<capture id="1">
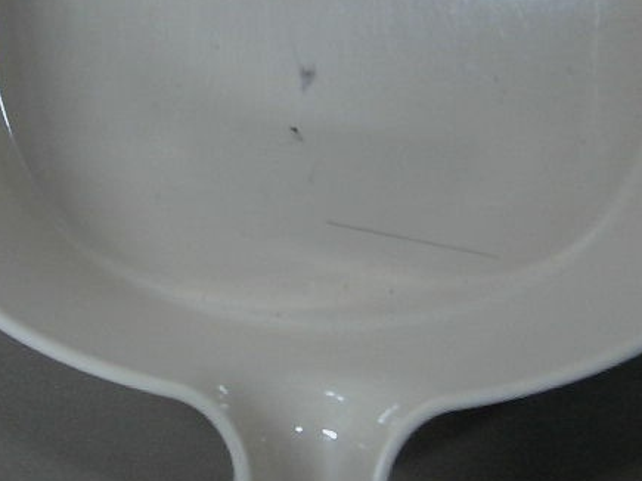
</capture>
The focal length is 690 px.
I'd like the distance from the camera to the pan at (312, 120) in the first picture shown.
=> ~20.0 centimetres
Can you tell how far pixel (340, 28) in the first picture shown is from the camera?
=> ~20.2 centimetres
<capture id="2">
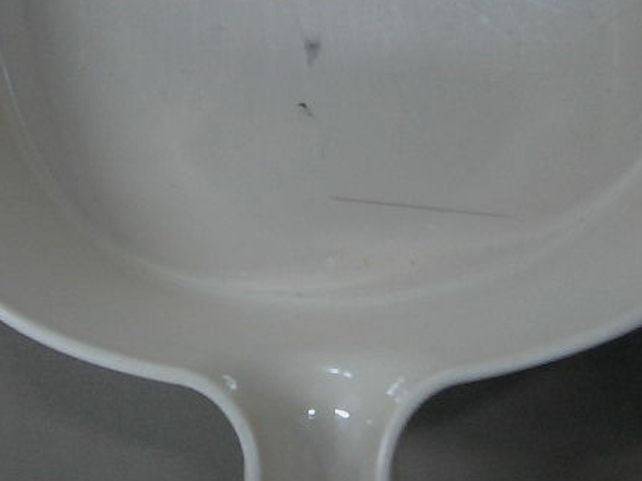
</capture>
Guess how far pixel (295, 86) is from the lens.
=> ~19.9 centimetres
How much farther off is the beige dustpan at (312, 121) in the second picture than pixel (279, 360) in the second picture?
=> ~4.2 centimetres
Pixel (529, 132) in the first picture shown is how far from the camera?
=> ~20.2 centimetres
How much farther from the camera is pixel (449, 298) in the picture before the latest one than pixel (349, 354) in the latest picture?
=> 3.8 centimetres
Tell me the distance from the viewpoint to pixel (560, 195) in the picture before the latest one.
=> ~20.1 centimetres
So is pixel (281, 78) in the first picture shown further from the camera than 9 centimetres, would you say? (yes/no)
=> Yes
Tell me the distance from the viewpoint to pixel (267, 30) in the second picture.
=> ~20.1 centimetres
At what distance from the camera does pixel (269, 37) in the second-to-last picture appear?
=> ~20.1 centimetres
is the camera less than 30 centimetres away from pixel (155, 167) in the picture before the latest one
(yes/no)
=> Yes
